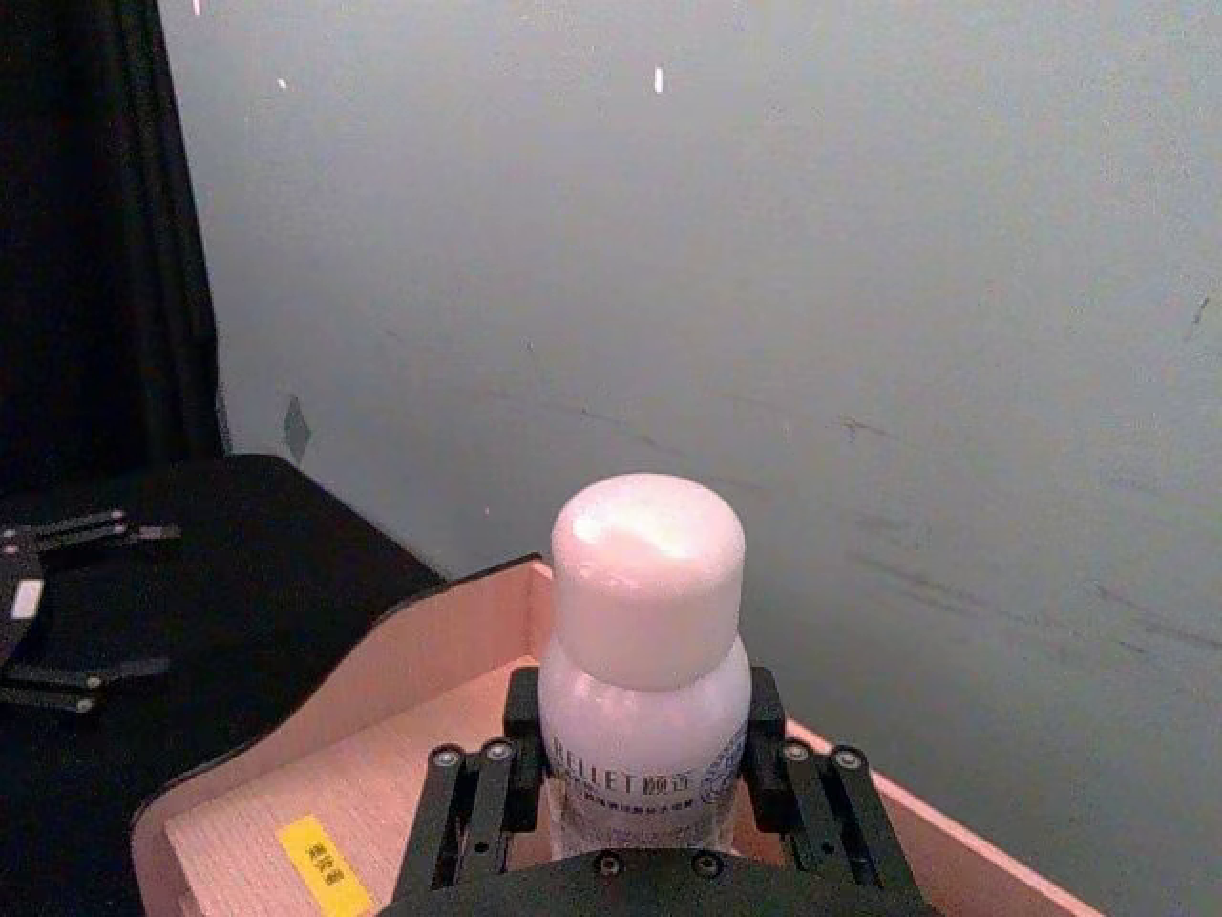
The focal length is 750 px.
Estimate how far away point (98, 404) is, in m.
0.86
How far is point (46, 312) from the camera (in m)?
0.80
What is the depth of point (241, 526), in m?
0.68
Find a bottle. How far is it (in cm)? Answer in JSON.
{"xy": [642, 669], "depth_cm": 12.2}
